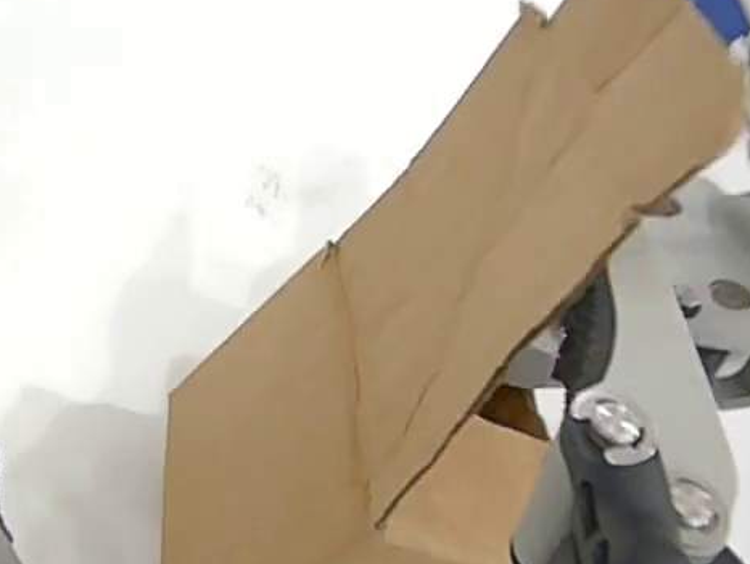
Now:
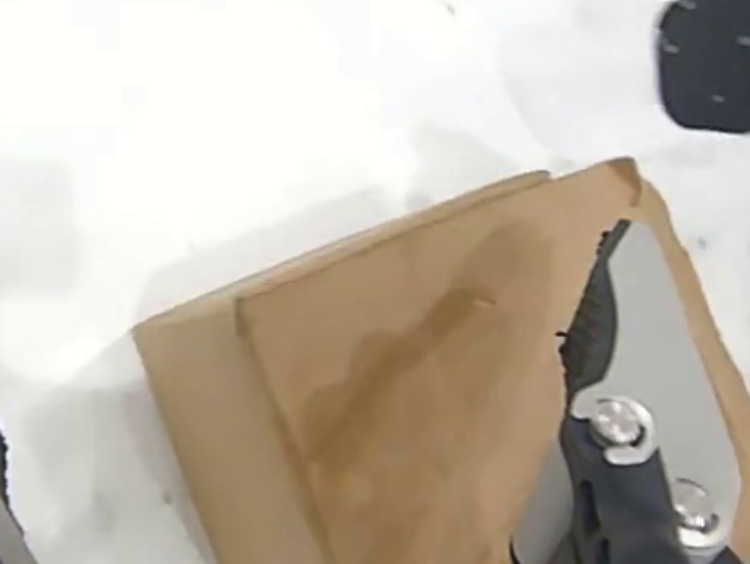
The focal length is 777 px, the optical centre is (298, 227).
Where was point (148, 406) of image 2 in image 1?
out of view
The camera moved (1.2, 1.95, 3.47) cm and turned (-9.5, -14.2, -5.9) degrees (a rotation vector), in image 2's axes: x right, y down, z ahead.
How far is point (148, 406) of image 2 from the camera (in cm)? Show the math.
In image 1: out of view, so can't triangulate
Depth ≈ 19.8 cm
